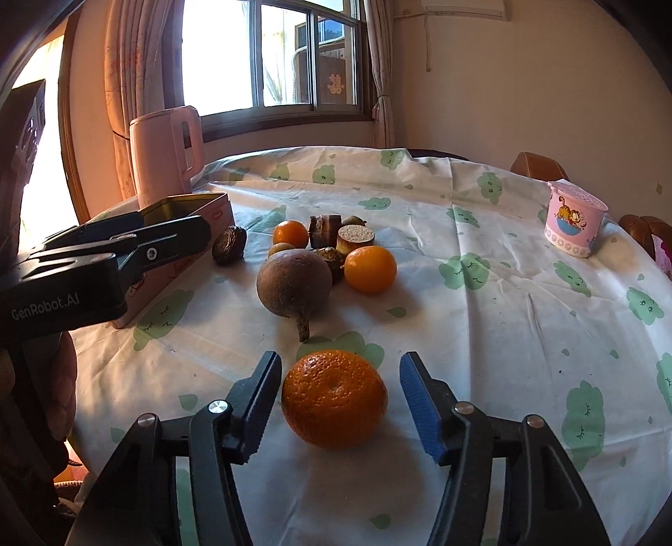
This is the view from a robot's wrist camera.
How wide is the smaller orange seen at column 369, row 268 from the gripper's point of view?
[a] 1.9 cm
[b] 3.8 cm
b
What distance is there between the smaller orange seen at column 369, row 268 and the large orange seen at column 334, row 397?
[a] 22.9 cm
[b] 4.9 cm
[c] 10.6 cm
c
